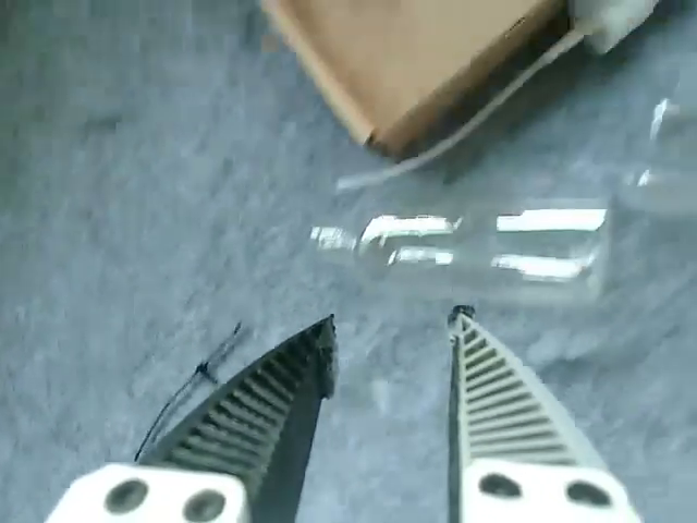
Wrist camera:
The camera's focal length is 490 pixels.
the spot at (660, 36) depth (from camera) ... 18 centimetres
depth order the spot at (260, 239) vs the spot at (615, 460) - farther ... the spot at (260, 239)
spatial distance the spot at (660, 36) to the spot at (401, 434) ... 19 centimetres
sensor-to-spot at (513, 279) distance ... 21 centimetres
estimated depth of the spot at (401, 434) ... 23 centimetres
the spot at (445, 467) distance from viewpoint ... 23 centimetres
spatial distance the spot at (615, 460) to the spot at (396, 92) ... 18 centimetres
